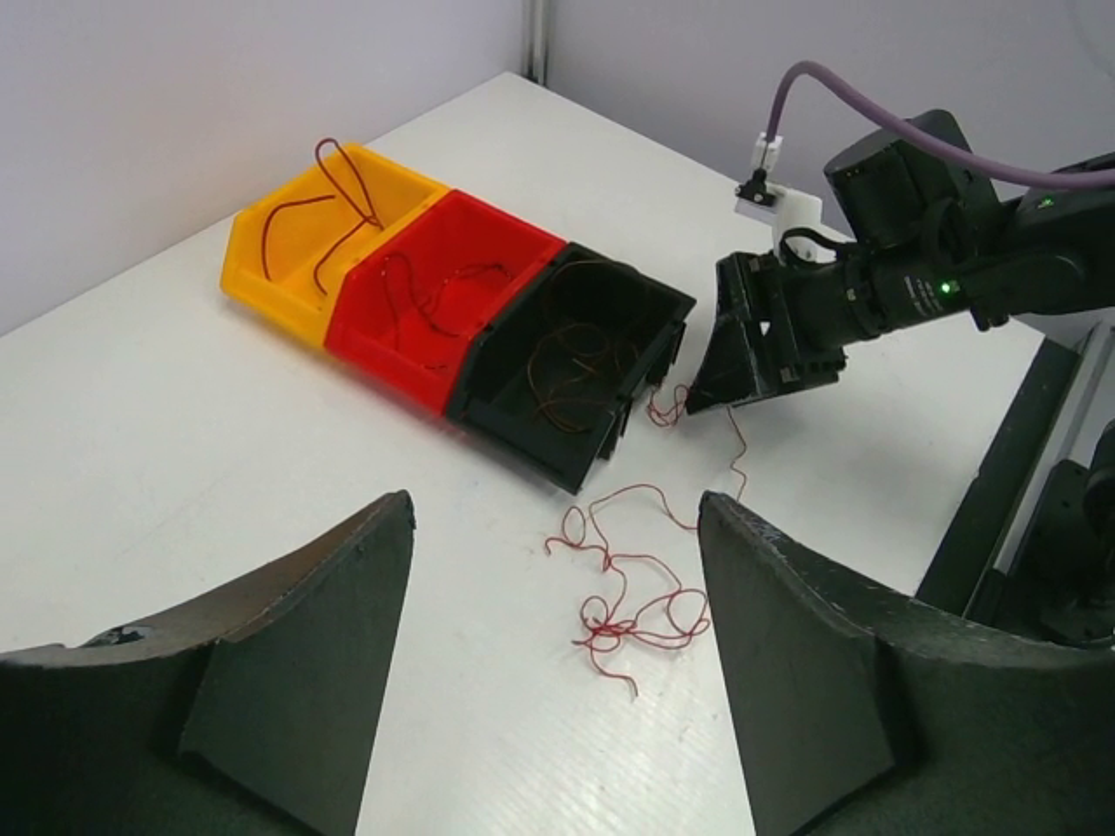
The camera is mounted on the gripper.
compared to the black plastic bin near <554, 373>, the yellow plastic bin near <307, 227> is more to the left in this shot.
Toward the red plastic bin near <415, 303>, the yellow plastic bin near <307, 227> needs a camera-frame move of 10.2 cm to the right, 7.3 cm down and 1.7 cm back.
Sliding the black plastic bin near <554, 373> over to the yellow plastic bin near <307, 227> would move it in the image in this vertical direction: up.
